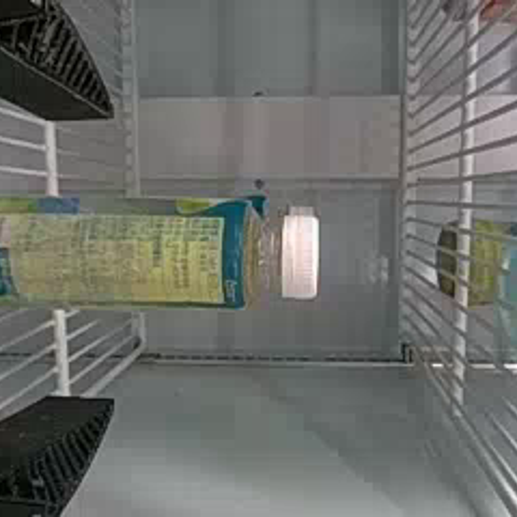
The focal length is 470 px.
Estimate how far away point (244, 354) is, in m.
0.500
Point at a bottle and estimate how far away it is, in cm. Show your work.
Pixel: (24, 253)
Edge pixels: (123, 199), (123, 306)
Size in the image = 306 - 199 = 107 px
Real size ~ 5.1 cm
Depth = focal length * real size / size in the image = 470 * 5.1 / 107 = 22.4 cm
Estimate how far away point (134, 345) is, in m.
0.499
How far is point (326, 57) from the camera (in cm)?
47.7
